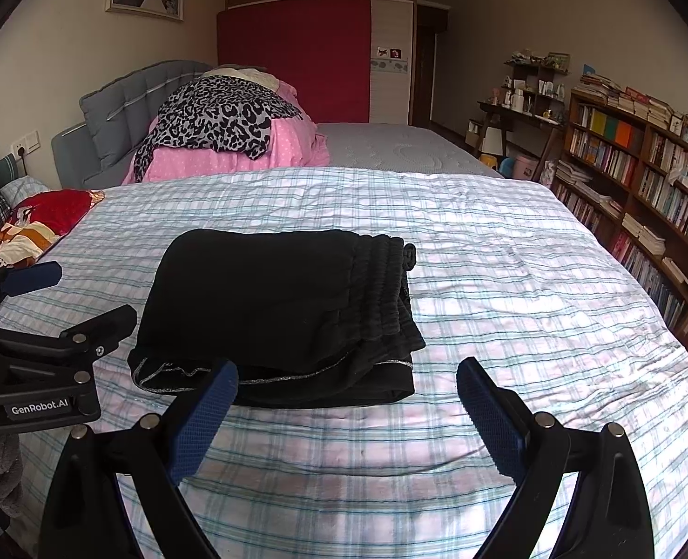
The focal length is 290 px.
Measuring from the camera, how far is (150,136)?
1.033 m

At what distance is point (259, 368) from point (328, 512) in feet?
0.399

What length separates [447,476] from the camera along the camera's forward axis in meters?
0.172

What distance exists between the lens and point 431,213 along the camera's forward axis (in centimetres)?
51.2

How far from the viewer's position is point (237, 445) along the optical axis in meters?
0.197

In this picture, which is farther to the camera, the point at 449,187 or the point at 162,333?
the point at 449,187

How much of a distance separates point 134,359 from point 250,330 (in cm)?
12.4

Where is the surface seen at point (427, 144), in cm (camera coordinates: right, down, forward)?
(58.0, -94.6, 178.8)

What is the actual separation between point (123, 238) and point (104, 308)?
22.5 cm

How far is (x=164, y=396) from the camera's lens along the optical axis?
22.4 centimetres

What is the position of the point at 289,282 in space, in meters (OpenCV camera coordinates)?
(-0.049, 0.002, 0.253)

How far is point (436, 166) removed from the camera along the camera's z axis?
1371mm

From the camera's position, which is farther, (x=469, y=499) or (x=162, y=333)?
(x=162, y=333)

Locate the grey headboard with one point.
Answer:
[124, 104]

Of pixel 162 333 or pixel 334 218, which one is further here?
pixel 334 218

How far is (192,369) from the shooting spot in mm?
218

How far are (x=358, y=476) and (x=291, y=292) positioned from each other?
162 millimetres

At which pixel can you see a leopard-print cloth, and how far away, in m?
(227, 117), 0.849 m

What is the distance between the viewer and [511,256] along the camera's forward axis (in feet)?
1.342
